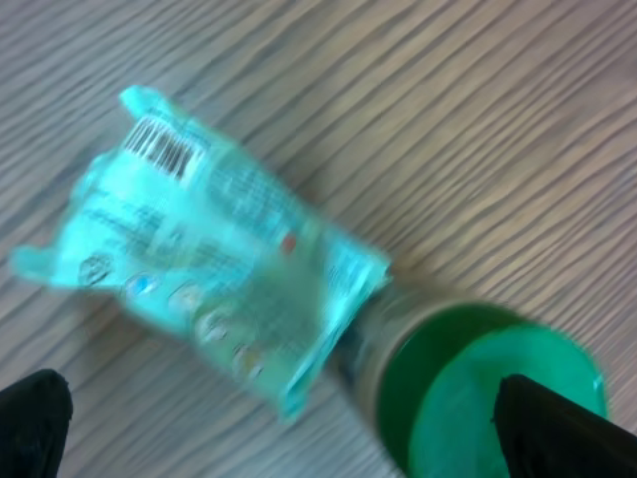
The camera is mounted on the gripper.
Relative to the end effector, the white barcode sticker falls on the left.
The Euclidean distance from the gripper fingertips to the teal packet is 77 mm.
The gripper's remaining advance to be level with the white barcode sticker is 77 mm.
